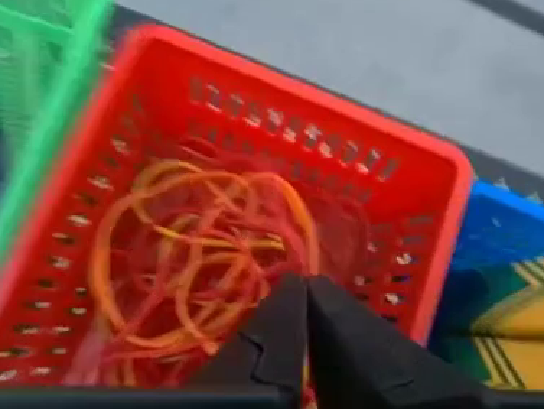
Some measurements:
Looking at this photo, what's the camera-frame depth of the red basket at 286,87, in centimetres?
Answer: 14.3
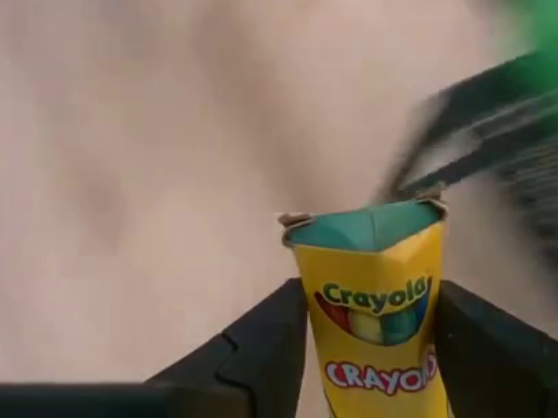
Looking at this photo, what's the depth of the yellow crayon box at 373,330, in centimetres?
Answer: 9.2
